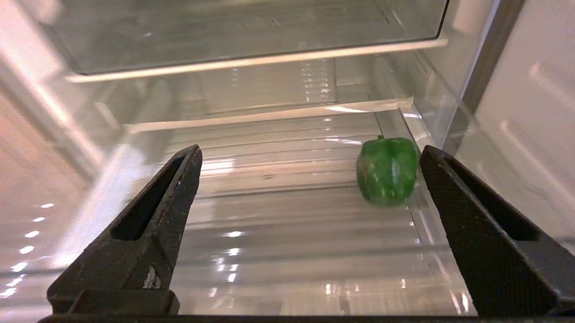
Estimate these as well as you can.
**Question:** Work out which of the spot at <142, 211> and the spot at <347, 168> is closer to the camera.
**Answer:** the spot at <142, 211>

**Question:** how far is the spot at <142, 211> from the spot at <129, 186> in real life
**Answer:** about 43.1 cm

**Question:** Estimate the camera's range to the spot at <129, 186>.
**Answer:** about 46.5 cm

